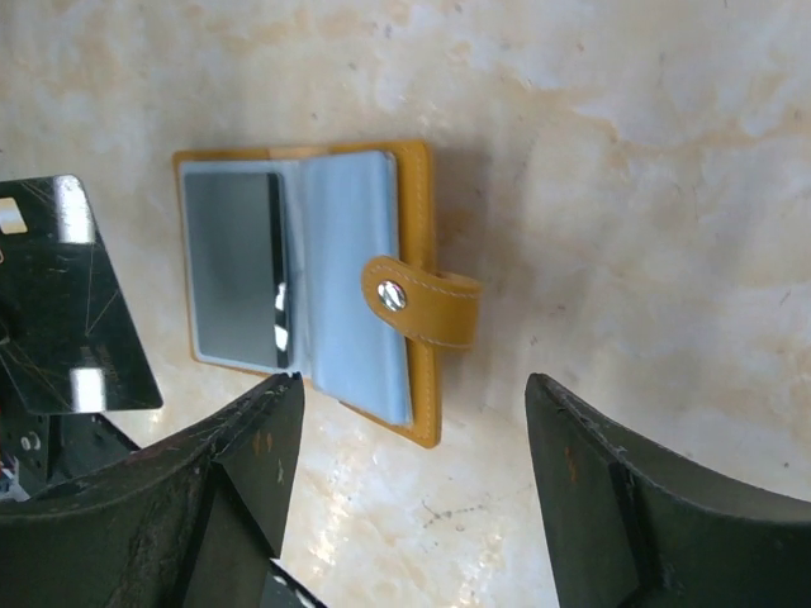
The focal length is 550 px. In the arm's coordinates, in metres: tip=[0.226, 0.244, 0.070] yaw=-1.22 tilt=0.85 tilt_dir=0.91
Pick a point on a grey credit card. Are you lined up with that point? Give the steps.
Grey credit card: pixel (232, 202)
Going straight down, the gripper lands at: (496, 339)
Offset right in the image ≈ -0.121 m
Offset up in the image ≈ 0.048 m
Image right, in the arm's axes = (cos(yaw), sin(yaw)) = (cos(-1.22), sin(-1.22)) = (0.344, -0.939)
Image up, in the arm's axes = (-sin(yaw), cos(yaw)) = (0.939, 0.344)
Move = offset right × image right + offset up × image up = -0.121 × (0.344, -0.939) + 0.048 × (0.939, 0.344) = (0.003, 0.130) m
Goal = tip + move = (0.226, 0.244) + (0.003, 0.130) = (0.229, 0.374) m
Length of the move = √(0.003² + 0.130²) = 0.130 m
Lined up (within 0.02 m)? 0.130 ≥ 0.02, so no
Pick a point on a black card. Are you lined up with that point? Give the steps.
Black card: pixel (15, 227)
Going straight down, the gripper lands at: (496, 339)
Offset right in the image ≈ -0.126 m
Offset up in the image ≈ 0.040 m
Image right, in the arm's axes = (cos(yaw), sin(yaw)) = (cos(-1.22), sin(-1.22)) = (0.344, -0.939)
Image up, in the arm's axes = (-sin(yaw), cos(yaw)) = (0.939, 0.344)
Move = offset right × image right + offset up × image up = -0.126 × (0.344, -0.939) + 0.040 × (0.939, 0.344) = (-0.006, 0.132) m
Goal = tip + move = (0.226, 0.244) + (-0.006, 0.132) = (0.220, 0.376) m
Length of the move = √((-0.006)² + 0.132²) = 0.132 m
Lined up (within 0.02 m)? 0.132 ≥ 0.02, so no
